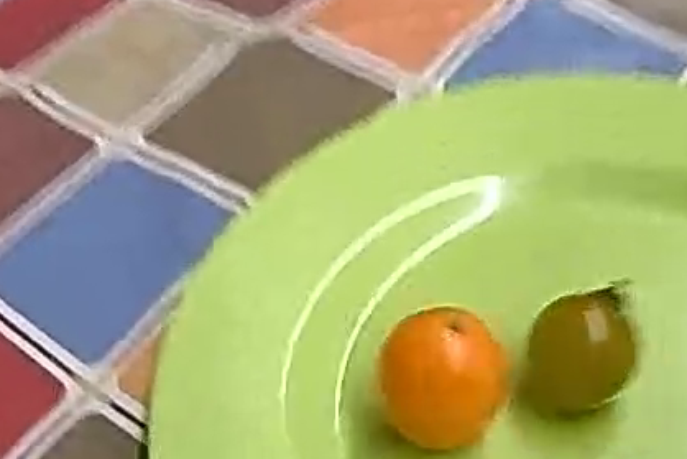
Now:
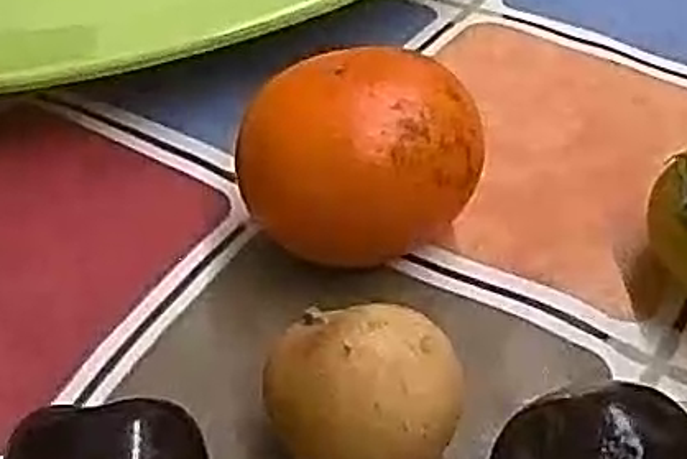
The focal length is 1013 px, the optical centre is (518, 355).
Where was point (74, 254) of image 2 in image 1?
out of view
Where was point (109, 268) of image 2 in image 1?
out of view
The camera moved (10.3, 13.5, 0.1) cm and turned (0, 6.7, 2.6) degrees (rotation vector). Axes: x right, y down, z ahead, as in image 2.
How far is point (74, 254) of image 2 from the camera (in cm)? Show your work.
In image 1: out of view, so can't triangulate
Depth by eye ~ 16.9 cm
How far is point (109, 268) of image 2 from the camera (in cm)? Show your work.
In image 1: out of view, so can't triangulate
Depth by eye ~ 16.7 cm
